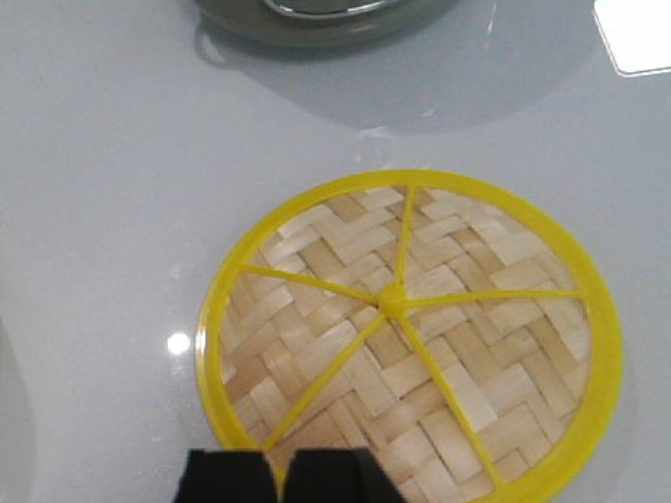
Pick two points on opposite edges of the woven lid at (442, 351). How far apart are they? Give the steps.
True size ~ 21.9 cm
Opposite edges: (223, 265), (609, 417)
Size in pixels = sqrt((609 - 223)**2 + (417 - 265)**2) = 415 px
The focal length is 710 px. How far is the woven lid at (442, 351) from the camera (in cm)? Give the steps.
Distance from the camera = focal length * true size / size in pixels = 710 * 21.9 / 415 = 37.5 cm
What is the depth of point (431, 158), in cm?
46.3
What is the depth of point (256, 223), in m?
0.434
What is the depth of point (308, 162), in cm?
47.9
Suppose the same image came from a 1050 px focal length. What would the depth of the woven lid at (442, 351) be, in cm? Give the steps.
Distance from the camera = focal length * true size / size in pixels = 1050 * 21.9 / 415 = 55.4 cm
